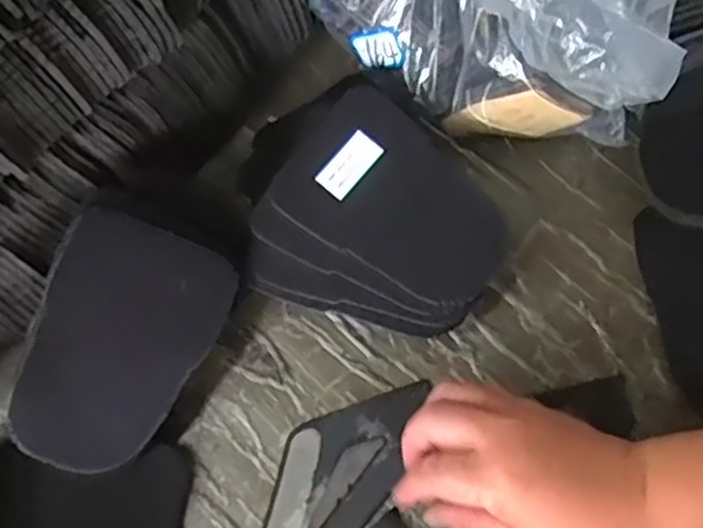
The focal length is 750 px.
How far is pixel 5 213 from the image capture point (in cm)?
40.6

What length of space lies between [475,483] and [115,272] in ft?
0.74

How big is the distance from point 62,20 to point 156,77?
8.0 centimetres

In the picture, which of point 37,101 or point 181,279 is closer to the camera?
point 37,101

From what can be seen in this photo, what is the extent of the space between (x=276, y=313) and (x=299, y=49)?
0.600ft

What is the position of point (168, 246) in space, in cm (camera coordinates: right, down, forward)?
(-10.5, -1.0, 43.5)

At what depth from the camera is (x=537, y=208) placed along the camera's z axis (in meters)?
0.50

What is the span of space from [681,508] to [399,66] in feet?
0.96

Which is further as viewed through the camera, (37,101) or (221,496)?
(221,496)

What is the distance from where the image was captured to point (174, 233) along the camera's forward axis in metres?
0.44

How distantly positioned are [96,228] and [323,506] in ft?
0.69

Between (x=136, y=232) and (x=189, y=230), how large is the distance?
0.03 metres

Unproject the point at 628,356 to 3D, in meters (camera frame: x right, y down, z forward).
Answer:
(0.177, 0.059, 0.472)

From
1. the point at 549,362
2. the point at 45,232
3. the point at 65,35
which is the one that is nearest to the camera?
the point at 65,35

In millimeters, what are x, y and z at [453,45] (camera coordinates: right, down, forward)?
(63, -134, 451)

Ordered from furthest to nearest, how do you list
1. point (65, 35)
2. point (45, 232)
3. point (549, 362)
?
point (549, 362)
point (45, 232)
point (65, 35)

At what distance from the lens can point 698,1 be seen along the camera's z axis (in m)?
0.44

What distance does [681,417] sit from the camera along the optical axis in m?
0.46

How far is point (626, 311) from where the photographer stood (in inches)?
18.86

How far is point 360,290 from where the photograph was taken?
44.9 cm

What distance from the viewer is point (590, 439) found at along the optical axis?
376 millimetres

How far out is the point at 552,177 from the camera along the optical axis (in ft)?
1.65

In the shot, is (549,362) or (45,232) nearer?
(45,232)
